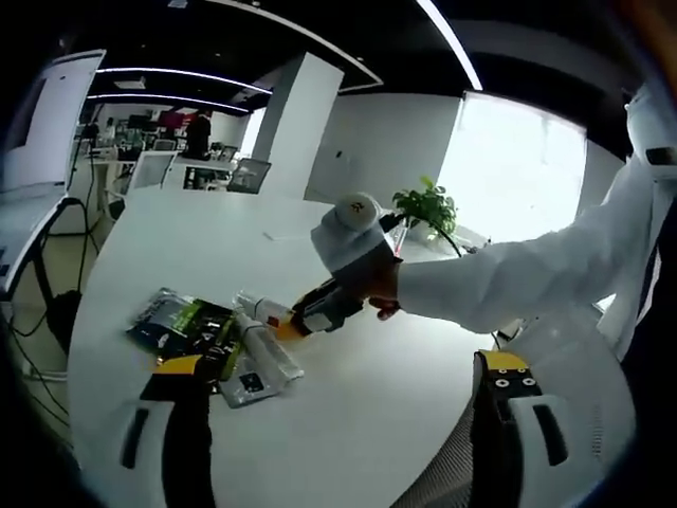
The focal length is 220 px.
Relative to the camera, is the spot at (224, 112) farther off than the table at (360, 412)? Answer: yes
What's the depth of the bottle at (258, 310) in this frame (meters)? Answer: approx. 0.26 meters
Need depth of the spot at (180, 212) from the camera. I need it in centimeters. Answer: approx. 56 centimeters
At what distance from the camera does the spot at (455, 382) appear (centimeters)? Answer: approx. 27 centimeters
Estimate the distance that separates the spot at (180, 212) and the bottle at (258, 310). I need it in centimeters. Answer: approx. 54 centimeters
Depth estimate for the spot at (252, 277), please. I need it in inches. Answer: approx. 15 inches
